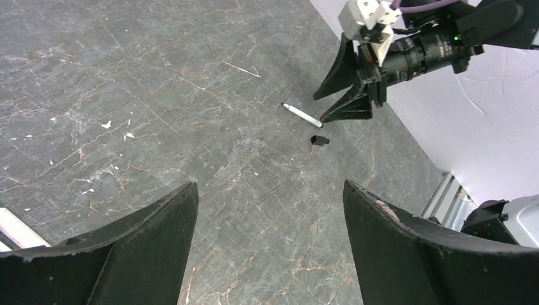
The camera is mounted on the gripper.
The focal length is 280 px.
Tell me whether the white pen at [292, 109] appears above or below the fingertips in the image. above
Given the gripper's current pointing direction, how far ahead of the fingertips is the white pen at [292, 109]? 27.3 cm
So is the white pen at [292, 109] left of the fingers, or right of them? right
